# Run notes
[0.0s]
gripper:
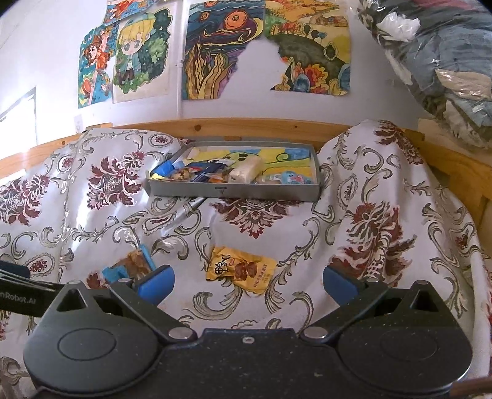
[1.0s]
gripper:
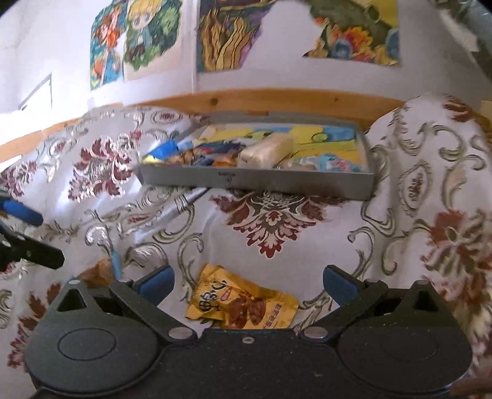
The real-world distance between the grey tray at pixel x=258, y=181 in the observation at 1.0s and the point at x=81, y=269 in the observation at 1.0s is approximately 26.9 cm.
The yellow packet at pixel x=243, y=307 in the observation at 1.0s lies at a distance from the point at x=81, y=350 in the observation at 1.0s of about 16.8 cm.
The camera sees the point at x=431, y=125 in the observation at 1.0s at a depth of 22.3 cm.
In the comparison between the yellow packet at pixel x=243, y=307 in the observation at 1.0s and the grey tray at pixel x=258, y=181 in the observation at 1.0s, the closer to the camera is the yellow packet.
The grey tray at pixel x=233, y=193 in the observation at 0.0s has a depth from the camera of 43.7 cm.
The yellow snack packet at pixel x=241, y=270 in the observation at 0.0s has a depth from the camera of 32.8 cm.
